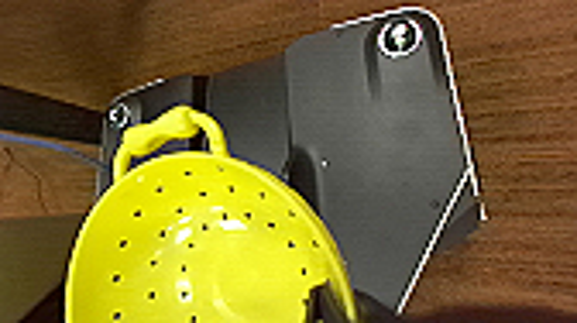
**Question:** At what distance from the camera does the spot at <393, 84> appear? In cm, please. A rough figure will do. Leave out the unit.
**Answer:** 42

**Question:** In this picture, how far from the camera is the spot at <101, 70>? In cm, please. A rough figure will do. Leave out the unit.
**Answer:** 91

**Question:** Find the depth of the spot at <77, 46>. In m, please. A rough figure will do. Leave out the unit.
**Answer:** 0.93

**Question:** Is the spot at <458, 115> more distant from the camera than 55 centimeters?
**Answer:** no

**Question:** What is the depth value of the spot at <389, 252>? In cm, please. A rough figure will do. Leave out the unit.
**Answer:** 38

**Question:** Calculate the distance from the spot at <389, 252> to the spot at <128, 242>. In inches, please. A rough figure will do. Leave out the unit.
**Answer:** 13

